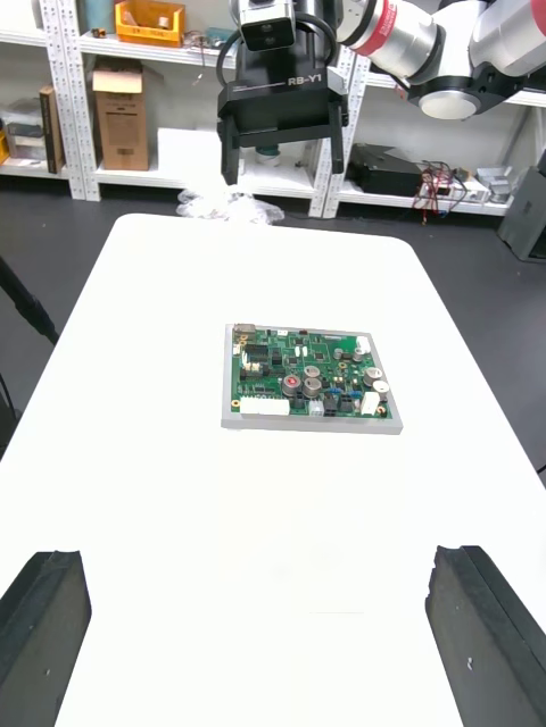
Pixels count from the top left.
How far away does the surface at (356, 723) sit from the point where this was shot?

Around 380mm.

